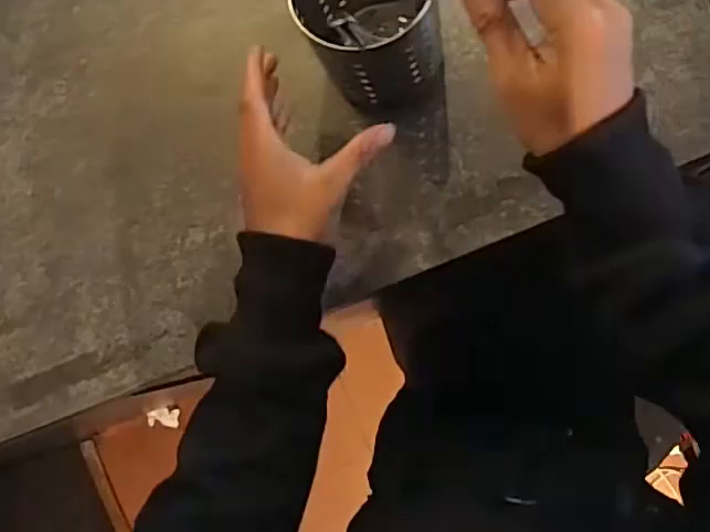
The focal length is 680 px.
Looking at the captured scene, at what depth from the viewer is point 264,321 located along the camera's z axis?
0.406 metres

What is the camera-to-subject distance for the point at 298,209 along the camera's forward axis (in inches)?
15.93

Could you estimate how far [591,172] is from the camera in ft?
0.979

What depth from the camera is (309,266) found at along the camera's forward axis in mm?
420

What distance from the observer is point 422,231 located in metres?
0.501

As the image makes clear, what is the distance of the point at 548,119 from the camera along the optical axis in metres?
0.282

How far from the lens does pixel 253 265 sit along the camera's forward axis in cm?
41.5
